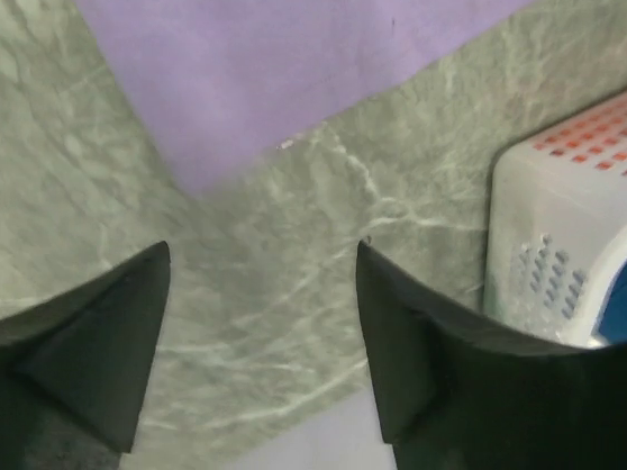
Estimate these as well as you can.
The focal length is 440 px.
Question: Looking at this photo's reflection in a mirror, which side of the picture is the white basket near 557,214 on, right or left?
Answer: left

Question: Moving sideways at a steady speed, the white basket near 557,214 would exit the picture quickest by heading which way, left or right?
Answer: right

